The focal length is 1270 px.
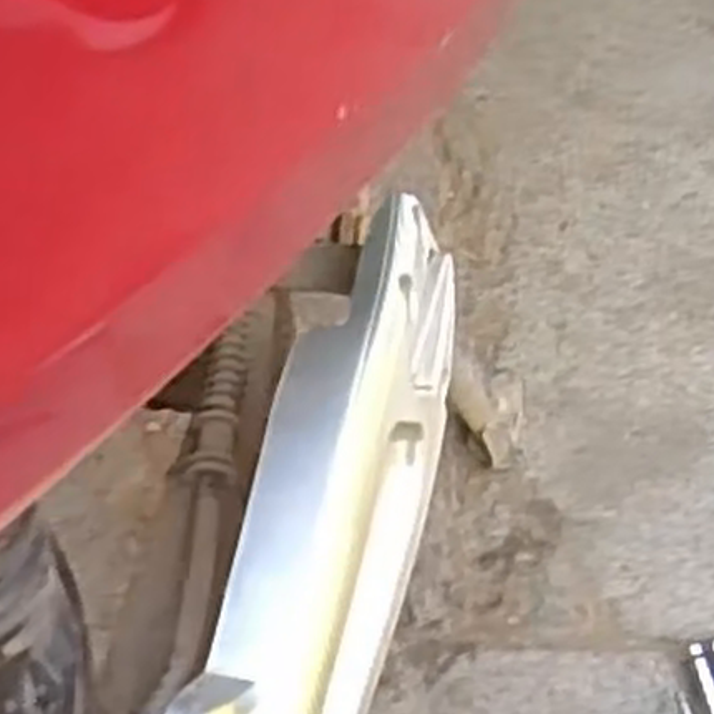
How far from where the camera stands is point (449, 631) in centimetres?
66.6

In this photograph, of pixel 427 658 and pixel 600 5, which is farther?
pixel 600 5

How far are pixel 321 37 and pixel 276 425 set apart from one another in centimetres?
14.8

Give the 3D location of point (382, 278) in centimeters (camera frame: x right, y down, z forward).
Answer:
(0.9, -2.6, 42.0)

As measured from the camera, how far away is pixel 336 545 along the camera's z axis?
371 millimetres

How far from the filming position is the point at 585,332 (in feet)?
2.51

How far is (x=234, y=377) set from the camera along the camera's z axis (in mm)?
441

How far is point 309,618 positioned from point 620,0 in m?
0.69

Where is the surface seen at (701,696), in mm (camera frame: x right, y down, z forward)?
(170, 168, 618)

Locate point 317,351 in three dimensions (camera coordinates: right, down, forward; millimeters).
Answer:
(-11, -2, 394)

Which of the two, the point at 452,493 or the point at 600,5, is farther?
the point at 600,5

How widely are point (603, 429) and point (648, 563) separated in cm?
8.7

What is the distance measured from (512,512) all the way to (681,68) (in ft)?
1.22

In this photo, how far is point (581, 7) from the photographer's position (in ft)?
3.07

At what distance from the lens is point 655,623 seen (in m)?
0.66

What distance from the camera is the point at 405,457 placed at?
0.45 metres

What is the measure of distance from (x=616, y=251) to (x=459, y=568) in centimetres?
24.1

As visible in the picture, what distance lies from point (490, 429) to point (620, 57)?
34.9 cm

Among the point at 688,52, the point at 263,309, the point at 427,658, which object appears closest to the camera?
the point at 263,309

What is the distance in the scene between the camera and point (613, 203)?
2.697 ft

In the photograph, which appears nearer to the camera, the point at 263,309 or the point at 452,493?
the point at 263,309

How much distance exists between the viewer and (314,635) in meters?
0.36

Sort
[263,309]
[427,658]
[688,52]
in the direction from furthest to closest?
[688,52] → [427,658] → [263,309]
